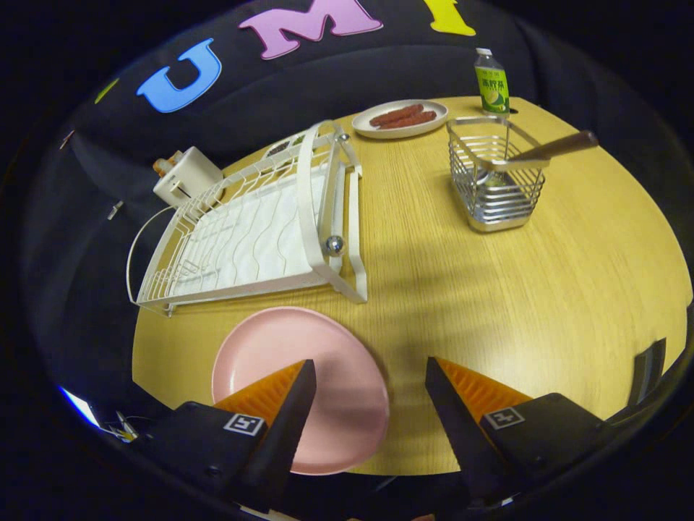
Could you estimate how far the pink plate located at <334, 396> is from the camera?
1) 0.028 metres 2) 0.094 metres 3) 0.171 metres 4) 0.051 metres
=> 3)
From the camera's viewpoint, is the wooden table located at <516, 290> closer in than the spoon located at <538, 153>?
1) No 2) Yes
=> 1)
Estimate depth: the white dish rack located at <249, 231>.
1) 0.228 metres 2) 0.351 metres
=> 2)
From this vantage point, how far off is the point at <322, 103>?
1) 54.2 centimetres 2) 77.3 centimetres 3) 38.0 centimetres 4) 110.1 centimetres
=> 1)
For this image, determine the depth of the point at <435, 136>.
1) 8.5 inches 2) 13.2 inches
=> 2)
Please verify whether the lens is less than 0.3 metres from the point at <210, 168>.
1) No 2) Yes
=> 1)
